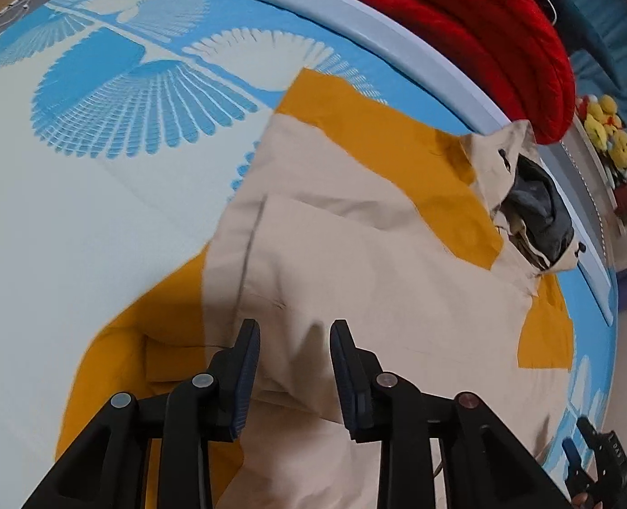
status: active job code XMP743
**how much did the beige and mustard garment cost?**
i can't tell its price from a photo.

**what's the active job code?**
the active job code is XMP743.

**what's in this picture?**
a beige and mustard garment is spread out on a blue and white surface with a shell-like fan pattern, with black gripper fingers in front and something puffy and red near the top.

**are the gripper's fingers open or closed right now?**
they're open, with a clear gap between the fingers.

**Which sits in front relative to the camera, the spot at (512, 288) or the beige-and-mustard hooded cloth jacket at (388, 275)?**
the beige-and-mustard hooded cloth jacket at (388, 275)

